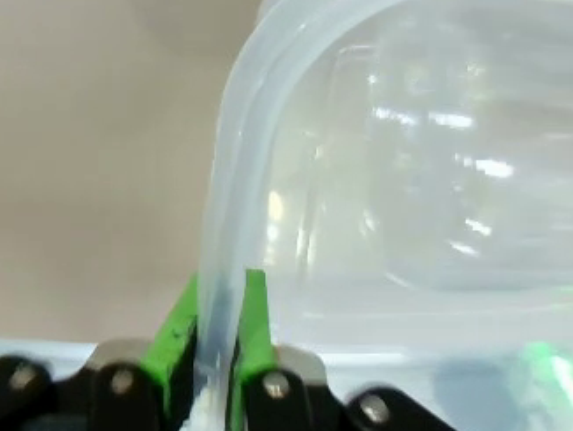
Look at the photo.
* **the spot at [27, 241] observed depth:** 37 cm.
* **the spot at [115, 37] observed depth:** 32 cm.
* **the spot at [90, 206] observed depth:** 37 cm.
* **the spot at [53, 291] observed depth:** 39 cm.
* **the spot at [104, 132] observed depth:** 35 cm.
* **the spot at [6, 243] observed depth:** 37 cm.
